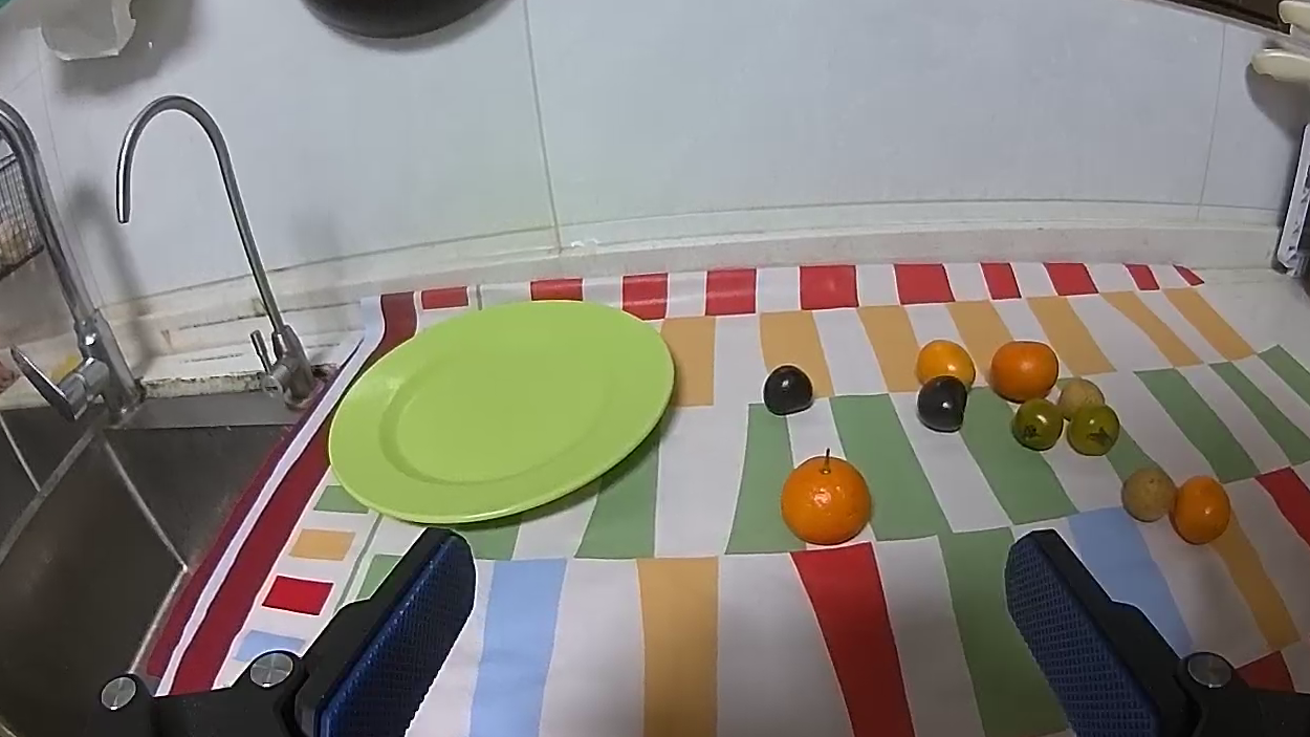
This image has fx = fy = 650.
Does `assert z(the orange at (826, 497)) >= z(the faucet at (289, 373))` pass, with z the distance along the camera's optical axis?
Answer: No
Which way do you tap the faucet, right or left in this view, to close the gap between it and the orange at (826, 497)?
Answer: Right
If the arm must approach the orange at (826, 497) from the side without crossing over the faucet in the image, should it come from the left or right?
Answer: Right
If the camera's view of one object were obstructed by the other after lining them up, which would be getting obstructed, the faucet or the orange at (826, 497)?
Answer: The faucet
